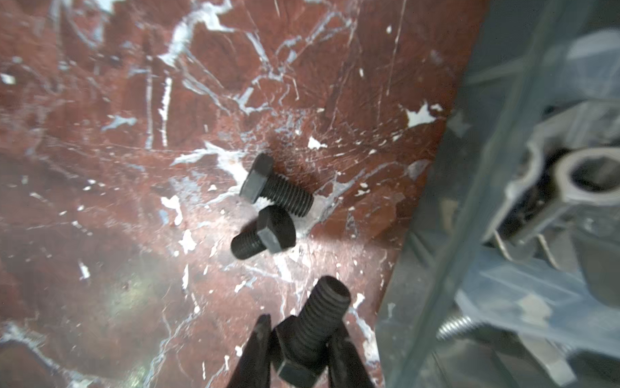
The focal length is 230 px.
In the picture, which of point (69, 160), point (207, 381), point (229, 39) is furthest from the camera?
point (207, 381)

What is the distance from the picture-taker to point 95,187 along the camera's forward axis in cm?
13.1

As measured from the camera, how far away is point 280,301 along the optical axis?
0.143 meters

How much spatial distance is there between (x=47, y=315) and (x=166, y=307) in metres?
0.103

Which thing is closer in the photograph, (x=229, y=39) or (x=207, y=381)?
(x=229, y=39)

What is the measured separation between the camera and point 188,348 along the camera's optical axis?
16.0 centimetres

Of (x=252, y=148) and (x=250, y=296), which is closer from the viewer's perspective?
(x=252, y=148)

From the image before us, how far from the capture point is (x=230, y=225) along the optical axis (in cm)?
13.1

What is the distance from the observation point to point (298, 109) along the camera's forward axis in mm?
112

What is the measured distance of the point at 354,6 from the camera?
0.099m

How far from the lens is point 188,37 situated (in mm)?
106

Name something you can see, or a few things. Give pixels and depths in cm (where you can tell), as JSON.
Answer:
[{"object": "black bolt", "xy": [326, 299], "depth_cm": 7.8}, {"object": "box wall", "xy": [474, 201]}, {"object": "silver nut", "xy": [593, 179]}]

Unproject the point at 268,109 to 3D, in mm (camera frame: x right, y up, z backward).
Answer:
(-21, 39, -112)

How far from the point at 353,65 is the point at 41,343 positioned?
29.6cm

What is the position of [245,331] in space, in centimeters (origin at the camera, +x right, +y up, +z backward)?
(-4.4, -8.6, -15.2)

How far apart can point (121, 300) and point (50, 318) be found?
70mm

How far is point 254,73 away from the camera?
108 millimetres

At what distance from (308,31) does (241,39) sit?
3.1cm
